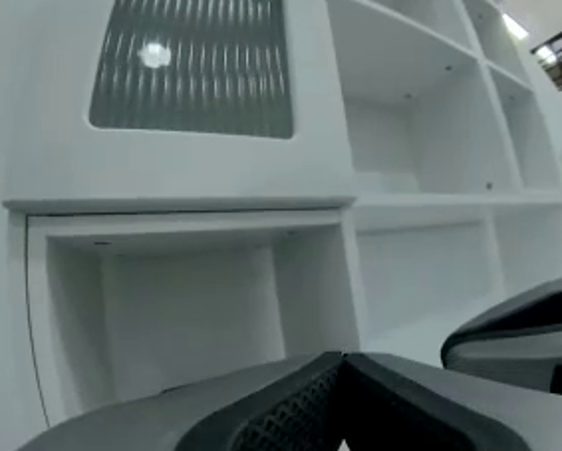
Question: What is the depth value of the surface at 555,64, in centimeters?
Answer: 278.6 cm

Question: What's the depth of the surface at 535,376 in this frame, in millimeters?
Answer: 83 mm

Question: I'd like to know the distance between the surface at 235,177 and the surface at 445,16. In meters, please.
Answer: 0.670 m

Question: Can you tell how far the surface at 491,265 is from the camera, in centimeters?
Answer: 74.7 cm

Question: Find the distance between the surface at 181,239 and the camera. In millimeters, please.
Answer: 286 mm

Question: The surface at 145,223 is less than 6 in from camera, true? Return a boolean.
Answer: false

